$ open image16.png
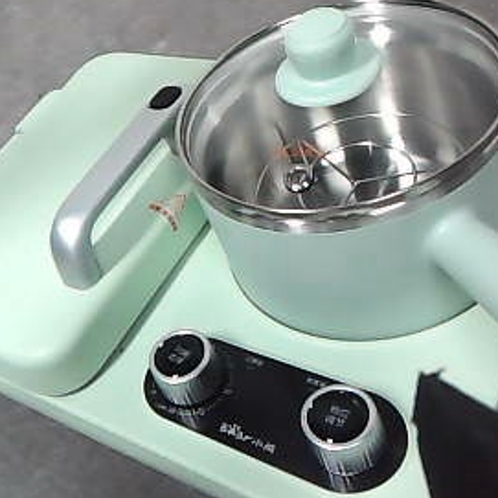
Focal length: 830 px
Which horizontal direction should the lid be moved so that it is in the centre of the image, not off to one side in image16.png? left
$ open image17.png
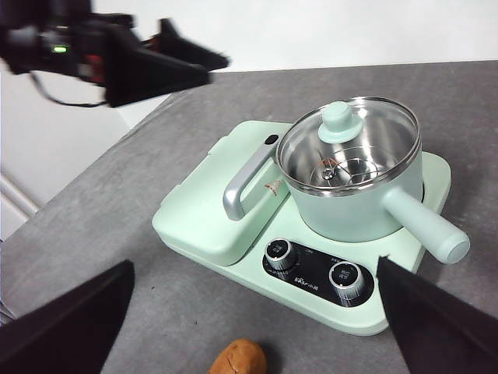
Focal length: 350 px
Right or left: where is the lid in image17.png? right
